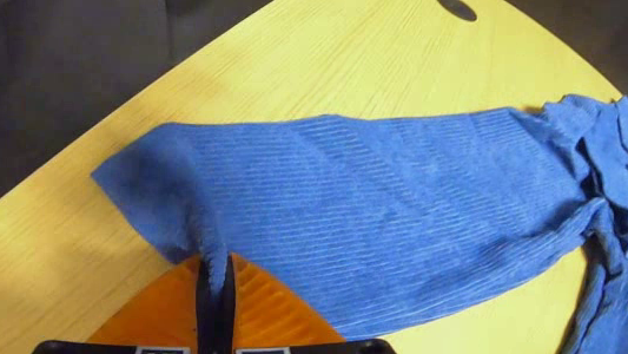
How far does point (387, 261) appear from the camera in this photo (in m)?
0.196

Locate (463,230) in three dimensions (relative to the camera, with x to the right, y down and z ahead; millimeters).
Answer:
(94, 39, 221)

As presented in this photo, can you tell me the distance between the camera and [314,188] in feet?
0.666

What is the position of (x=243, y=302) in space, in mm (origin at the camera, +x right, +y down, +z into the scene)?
(-20, 46, 113)

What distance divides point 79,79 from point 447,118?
546 millimetres

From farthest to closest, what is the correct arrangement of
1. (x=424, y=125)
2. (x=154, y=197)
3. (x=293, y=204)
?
(x=424, y=125), (x=293, y=204), (x=154, y=197)

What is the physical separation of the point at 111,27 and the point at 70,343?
58.4 cm

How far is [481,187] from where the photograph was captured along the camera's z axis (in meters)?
0.245

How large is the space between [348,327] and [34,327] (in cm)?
14.3

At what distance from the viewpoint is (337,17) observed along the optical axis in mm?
297

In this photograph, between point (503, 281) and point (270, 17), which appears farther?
point (270, 17)

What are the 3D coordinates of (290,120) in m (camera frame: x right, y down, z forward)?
(-0.013, -0.037, 0.220)

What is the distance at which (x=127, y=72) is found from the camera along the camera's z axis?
1.920ft

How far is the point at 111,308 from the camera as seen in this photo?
13.8cm

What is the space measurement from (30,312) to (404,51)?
0.328 m

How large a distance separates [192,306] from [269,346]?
0.030 meters

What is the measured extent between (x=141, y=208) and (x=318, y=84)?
14.7 cm

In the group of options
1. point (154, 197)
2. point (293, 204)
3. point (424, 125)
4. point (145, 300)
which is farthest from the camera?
point (424, 125)

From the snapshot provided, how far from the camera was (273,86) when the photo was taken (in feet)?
0.765

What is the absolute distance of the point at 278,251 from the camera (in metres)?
0.180

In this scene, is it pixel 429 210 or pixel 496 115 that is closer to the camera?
pixel 429 210

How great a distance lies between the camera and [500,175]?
0.257 m

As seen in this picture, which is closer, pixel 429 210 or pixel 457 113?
pixel 429 210
